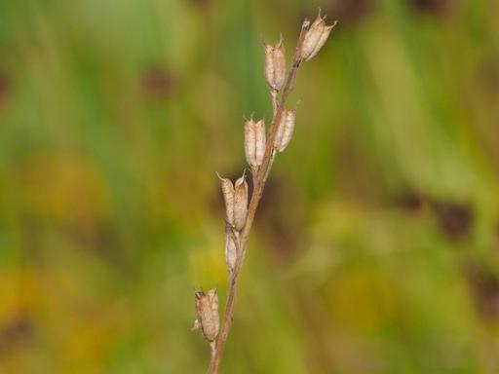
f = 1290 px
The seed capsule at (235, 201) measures 0.5 cm across.
